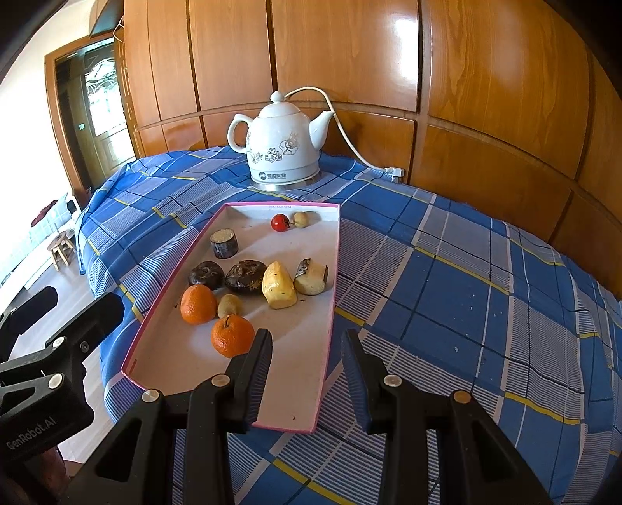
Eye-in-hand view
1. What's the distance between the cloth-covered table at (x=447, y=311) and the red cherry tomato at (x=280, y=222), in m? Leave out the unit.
0.246
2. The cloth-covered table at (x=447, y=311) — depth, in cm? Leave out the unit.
24.0
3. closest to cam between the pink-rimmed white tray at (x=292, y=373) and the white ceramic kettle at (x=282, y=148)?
pink-rimmed white tray
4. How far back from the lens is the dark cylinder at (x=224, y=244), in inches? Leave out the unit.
11.5
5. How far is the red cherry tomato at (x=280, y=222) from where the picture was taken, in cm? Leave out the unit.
32.8
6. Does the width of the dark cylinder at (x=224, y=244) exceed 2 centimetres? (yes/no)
Yes.
